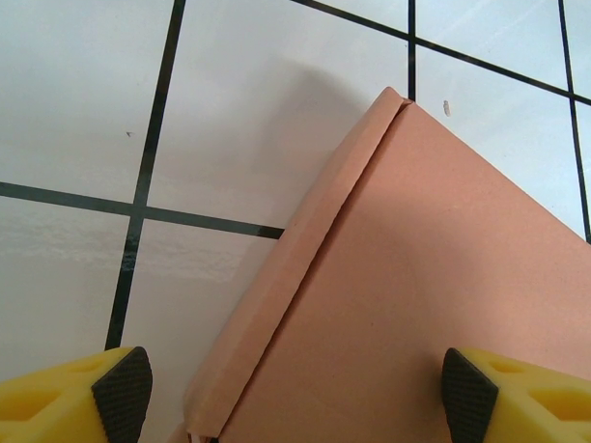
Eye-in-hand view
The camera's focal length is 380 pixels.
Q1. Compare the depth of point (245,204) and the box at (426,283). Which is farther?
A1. Between point (245,204) and the box at (426,283), the one lying at greater depth is point (245,204).

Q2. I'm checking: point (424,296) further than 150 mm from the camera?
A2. No.

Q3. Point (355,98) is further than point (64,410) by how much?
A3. The difference in camera distance, point (355,98) minus point (64,410), is 93 mm.

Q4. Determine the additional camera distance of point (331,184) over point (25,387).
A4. The difference in camera distance, point (331,184) minus point (25,387), is 22 mm.

